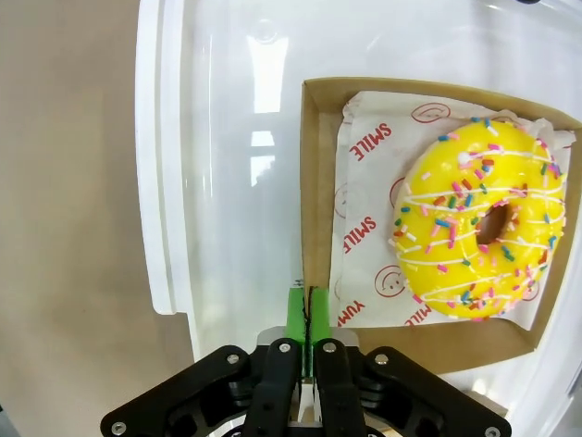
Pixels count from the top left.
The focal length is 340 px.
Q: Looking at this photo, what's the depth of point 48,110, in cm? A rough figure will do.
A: The depth is 14 centimeters.
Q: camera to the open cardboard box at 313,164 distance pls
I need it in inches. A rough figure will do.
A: Depth: 6 inches.
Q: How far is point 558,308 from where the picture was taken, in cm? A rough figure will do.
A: Estimated at 17 centimeters.
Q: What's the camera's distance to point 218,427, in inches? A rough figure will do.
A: Approximately 4 inches.
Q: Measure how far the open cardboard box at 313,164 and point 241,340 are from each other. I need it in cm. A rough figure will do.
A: ~10 centimeters
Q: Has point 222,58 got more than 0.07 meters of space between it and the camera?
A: Yes.
